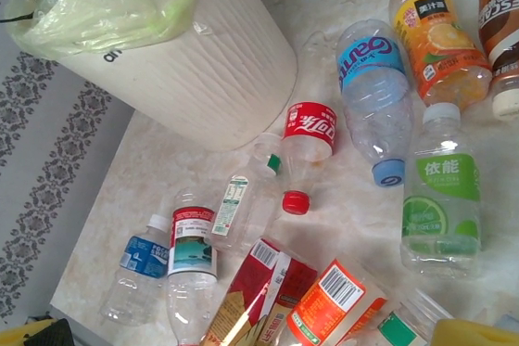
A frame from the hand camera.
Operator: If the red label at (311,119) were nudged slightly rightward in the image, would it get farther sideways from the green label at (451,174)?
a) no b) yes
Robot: a
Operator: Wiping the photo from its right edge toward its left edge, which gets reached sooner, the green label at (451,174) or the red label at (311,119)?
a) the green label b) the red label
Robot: a
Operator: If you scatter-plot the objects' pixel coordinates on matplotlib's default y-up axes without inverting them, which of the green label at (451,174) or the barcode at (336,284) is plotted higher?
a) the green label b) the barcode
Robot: b
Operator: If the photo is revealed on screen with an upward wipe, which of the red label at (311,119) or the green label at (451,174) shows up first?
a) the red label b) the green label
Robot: b
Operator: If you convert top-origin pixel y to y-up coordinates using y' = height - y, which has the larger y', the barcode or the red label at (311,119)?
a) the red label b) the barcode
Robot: a
